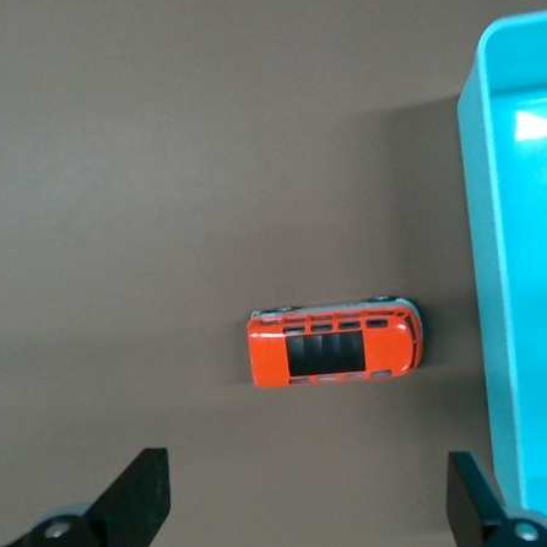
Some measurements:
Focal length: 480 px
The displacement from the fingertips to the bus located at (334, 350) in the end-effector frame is 1 cm right, 0 cm up and 15 cm forward.
